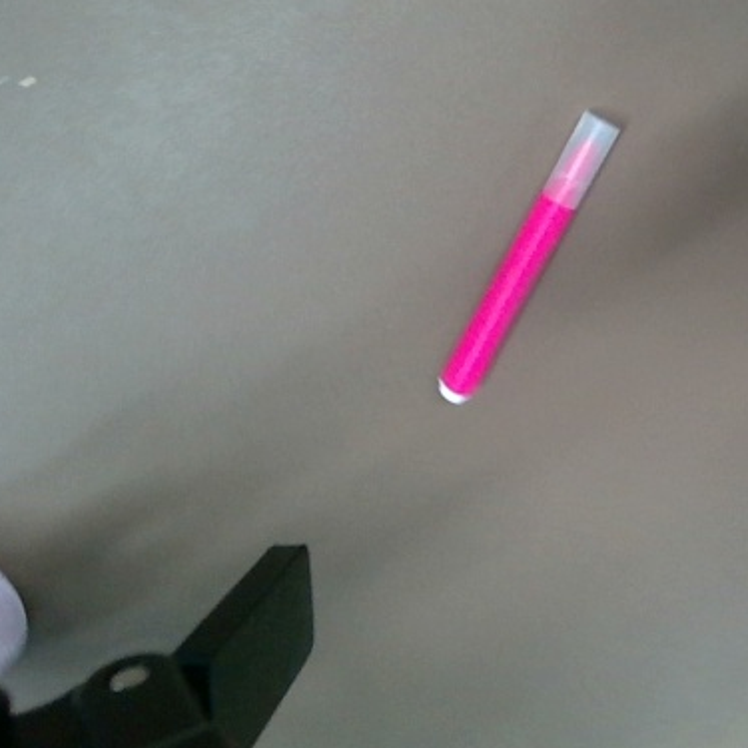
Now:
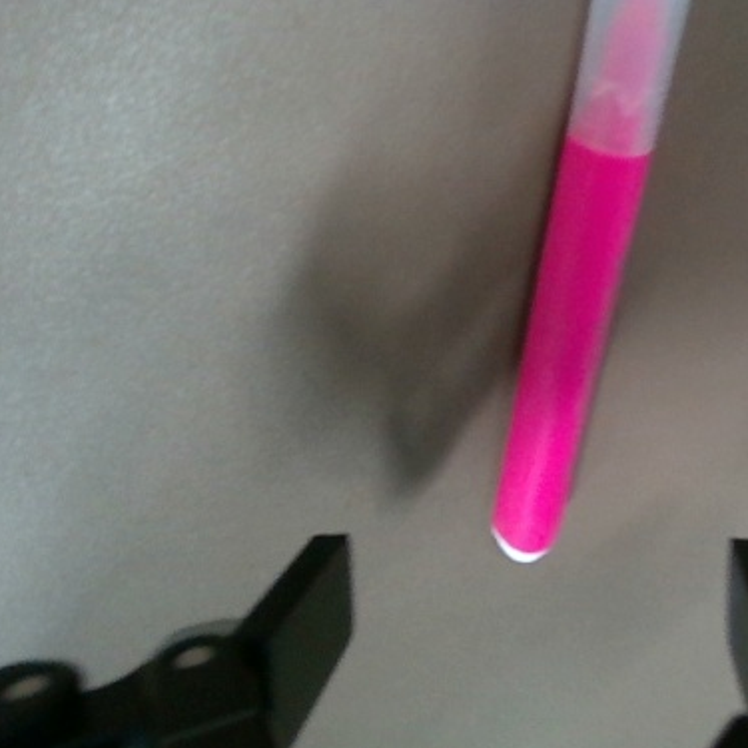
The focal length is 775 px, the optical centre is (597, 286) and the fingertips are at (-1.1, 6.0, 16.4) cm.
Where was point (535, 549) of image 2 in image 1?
[466, 393]
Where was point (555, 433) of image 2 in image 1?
[496, 324]
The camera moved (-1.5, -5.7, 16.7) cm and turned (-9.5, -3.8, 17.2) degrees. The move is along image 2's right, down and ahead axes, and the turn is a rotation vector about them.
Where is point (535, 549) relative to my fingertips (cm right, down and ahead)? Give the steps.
Same point in image 1: (466, 393)
Lens distortion: small
Corrected for the turn = (466, 393) rotated by (9.5, 3.8, -17.2) degrees = (537, 291)
Disparity in y = 291 − 549 = -258 px
Pixels from centre = 291 − 286 = 5 px
Depth = (focal length × move down − pixels from centre × move ahead) ÷ disparity = (775 × (-5.7) − 5 × 16.7) ÷ (-258) = (-4417.5 − 83.5) ÷ (-258) = -4501 ÷ (-258) = 17.4 cm
Right of the camera = (x − centre x) × depth ÷ focal length = (535 − 597) × 17.4 ÷ 775 = -1.4 cm
Down from the camera = (y − centre y) × depth ÷ focal length = (549 − 286) × 17.4 ÷ 775 = 5.9 cm
Offset = (right, down, depth) − fingertips = (-1.4, 5.9, 17.4) − (-1.1, 6.0, 16.4) = (-0.3, -0.1, 1.0) cm
Would closing now pinch that exact spot? maybe
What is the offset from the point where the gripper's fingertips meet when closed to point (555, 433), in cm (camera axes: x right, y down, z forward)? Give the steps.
Same point in image 1: (496, 324)
Lens distortion: small
Corrected for the turn = (496, 324) rotated by (9.5, 3.8, -17.2) degrees = (544, 218)
Disparity in y = 218 − 433 = -215 px
Pixels from centre = 218 − 286 = -68 px
Depth = (focal length × move down − pixels from centre × move ahead) ÷ disparity = (775 × (-5.7) − (-68) × 16.7) ÷ (-215) = (-4417.5 − (-1135.6)) ÷ (-215) = -3281.9 ÷ (-215) = 15.3 cm
Right of the camera = (x − centre x) × depth ÷ focal length = (555 − 597) × 15.3 ÷ 775 = -0.8 cm
Down from the camera = (y − centre y) × depth ÷ focal length = (433 − 286) × 15.3 ÷ 775 = 2.9 cm
Offset = (right, down, depth) − fingertips = (-0.8, 2.9, 15.3) − (-1.1, 6.0, 16.4) = (0.3, -3.1, -1.1) cm
Would closing now pinch that exact spot? no
